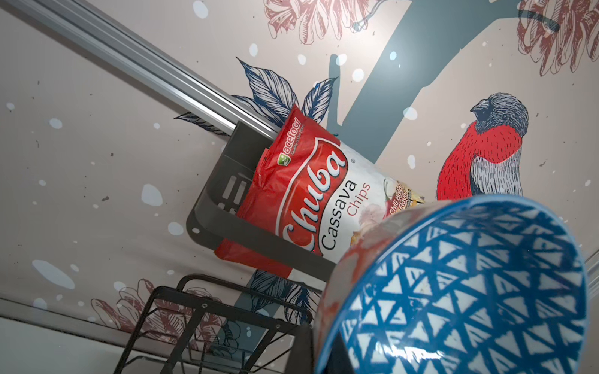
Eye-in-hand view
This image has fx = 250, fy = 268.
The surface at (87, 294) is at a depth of 44.6 cm.
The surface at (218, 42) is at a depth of 32.8 cm.
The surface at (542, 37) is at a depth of 36.0 cm.
